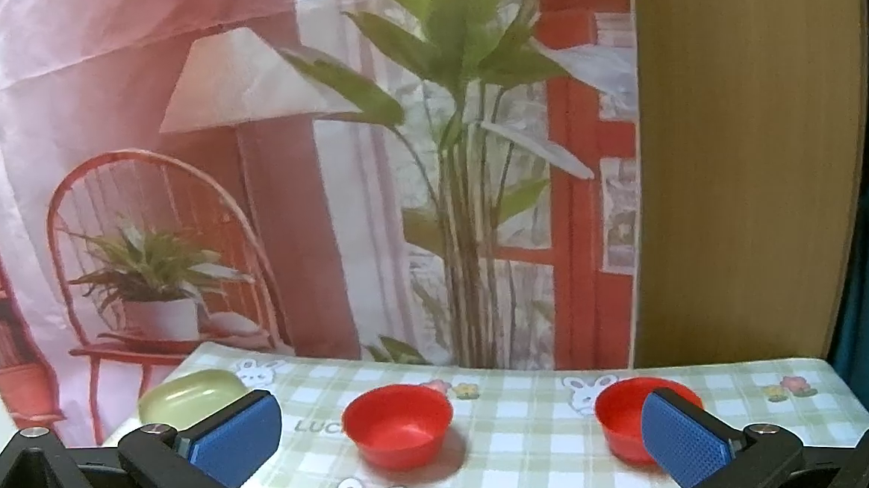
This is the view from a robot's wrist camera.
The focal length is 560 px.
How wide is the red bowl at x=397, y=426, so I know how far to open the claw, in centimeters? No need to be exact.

Approx. 11cm.

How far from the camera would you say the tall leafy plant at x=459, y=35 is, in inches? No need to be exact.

Approx. 23in.

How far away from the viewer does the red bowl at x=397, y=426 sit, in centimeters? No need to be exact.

Approx. 61cm.

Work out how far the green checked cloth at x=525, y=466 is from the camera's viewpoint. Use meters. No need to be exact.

Approx. 0.55m.

